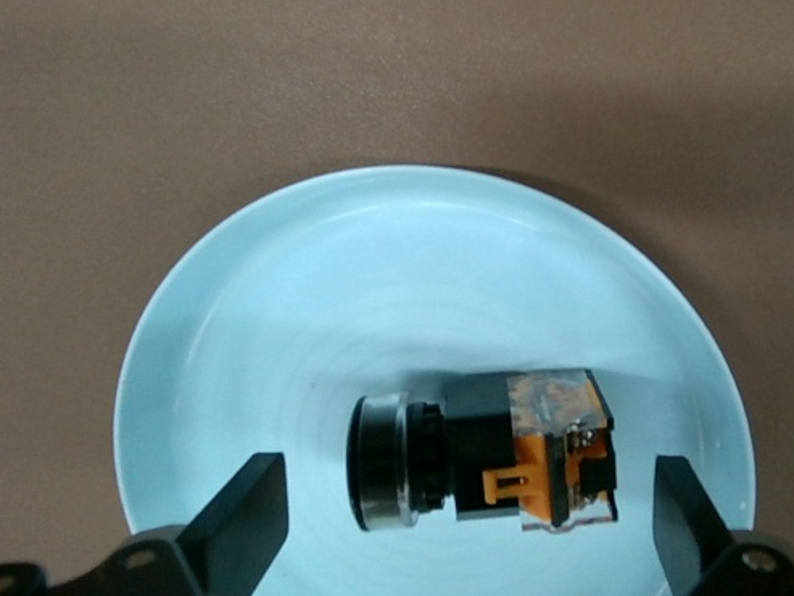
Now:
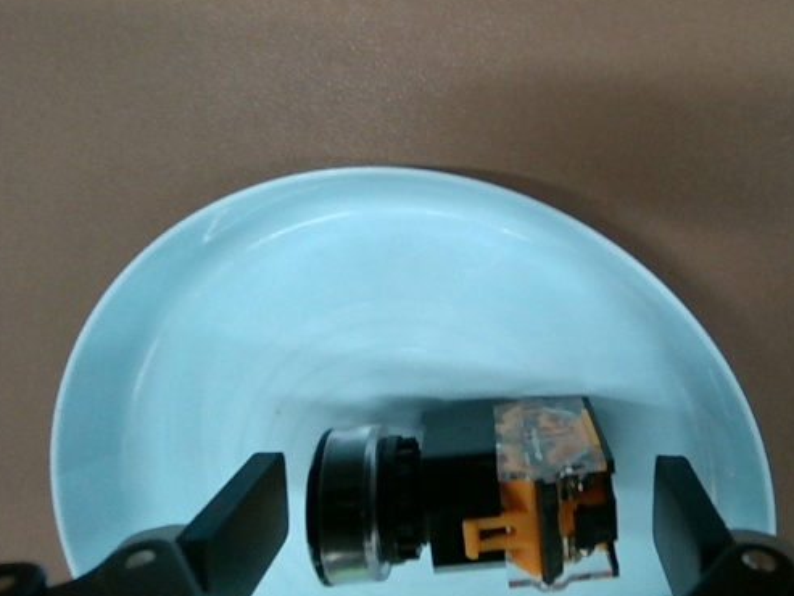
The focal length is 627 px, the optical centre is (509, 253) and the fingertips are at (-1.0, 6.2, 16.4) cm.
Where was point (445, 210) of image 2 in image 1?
[464, 203]
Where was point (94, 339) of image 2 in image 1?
[152, 322]
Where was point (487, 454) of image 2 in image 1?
[502, 415]
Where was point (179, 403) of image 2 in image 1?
[224, 379]
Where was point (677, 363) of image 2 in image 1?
[670, 339]
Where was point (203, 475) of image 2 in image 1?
[244, 444]
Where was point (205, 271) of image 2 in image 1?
[250, 260]
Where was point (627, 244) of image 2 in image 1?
[625, 233]
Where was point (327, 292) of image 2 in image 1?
[358, 278]
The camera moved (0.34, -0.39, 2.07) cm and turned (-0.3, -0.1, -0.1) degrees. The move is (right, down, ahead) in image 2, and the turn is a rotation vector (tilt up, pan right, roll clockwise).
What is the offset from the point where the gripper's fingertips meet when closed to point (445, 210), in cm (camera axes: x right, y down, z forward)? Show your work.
In image 1: (464, 203)
Lens distortion: small
With the camera's turn undone = (464, 203) rotated by (0.3, 0.1, 0.1) degrees = (465, 200)
Shift in x = 465 - 445 = 20 px
Pixels from centre = 465 - 509 = -44 px
Depth = (focal length * move right - pixels from centre * move ahead) / shift = (627 * 0.34 - (-44) * 2.07) / 20 = (213.18 - (-91.08)) / 20 = 304.26 / 20 = 15.2 cm
Right of the camera = (x - centre x) * depth / focal length = (445 - 509) * 15.2 / 627 = -1.6 cm
Down from the camera = (y - centre y) * depth / focal length = (210 - 253) * 15.2 / 627 = -1.0 cm
From the fingertips = (right, down, depth) - fingertips = (-1.6, -1.0, 15.2) - (-1.0, 6.2, 16.4) = (-0.6, -7.2, -1.2) cm
If I closed now, would that point be between the fingertips? no
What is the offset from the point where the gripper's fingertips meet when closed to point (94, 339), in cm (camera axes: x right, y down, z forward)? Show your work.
In image 1: (152, 322)
Lens distortion: small
With the camera's turn undone = (152, 322) rotated by (0.3, 0.1, 0.1) degrees = (154, 318)
Shift in x = 154 - 94 = 60 px
Pixels from centre = 154 - 509 = -355 px
Depth = (focal length * move right - pixels from centre * move ahead) / shift = (627 * 0.34 - (-355) * 2.07) / 60 = (213.18 - (-734.85)) / 60 = 948.03 / 60 = 15.8 cm
Right of the camera = (x - centre x) * depth / focal length = (94 - 509) * 15.8 / 627 = -10.5 cm
Down from the camera = (y - centre y) * depth / focal length = (339 - 253) * 15.8 / 627 = 2.2 cm
From the fingertips = (right, down, depth) - fingertips = (-10.5, 2.2, 15.8) - (-1.0, 6.2, 16.4) = (-9.5, -4.0, -0.6) cm
If I closed now, would that point be between the fingertips? no
